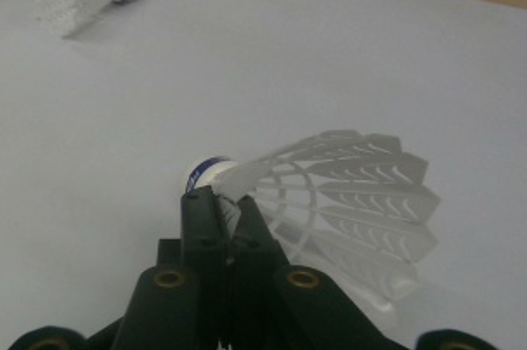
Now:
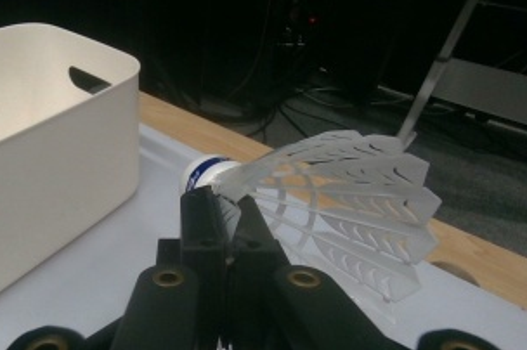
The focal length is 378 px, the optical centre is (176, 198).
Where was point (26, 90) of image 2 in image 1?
out of view
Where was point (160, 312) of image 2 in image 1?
on the gripper
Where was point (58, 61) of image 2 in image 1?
out of view
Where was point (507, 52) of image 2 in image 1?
out of view
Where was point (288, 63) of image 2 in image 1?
out of view
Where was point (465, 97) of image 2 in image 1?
out of view
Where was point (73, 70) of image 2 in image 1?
out of view
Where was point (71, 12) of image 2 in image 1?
out of view
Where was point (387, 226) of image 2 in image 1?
moved
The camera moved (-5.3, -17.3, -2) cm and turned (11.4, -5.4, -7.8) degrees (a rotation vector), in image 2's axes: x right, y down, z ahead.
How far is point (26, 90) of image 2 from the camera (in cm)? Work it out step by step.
In image 1: out of view, so can't triangulate
Estimated depth ≈ 43.9 cm
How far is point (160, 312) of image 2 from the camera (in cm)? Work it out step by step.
In image 1: it moves with the camera, so can't triangulate
Estimated depth ≈ 6.3 cm
